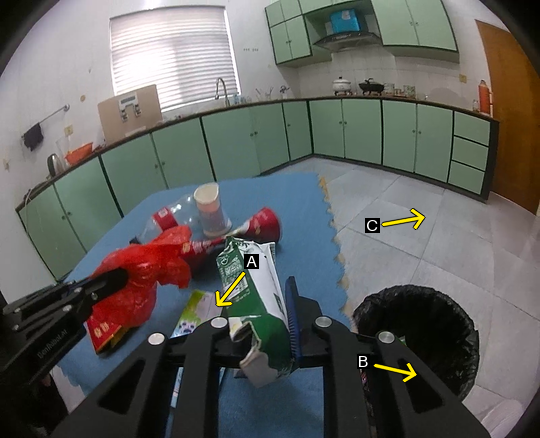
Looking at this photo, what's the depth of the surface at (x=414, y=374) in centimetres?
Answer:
4.4 cm
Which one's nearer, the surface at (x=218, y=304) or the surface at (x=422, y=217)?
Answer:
the surface at (x=218, y=304)
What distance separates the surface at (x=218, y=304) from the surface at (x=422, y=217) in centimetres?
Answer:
140.7 cm
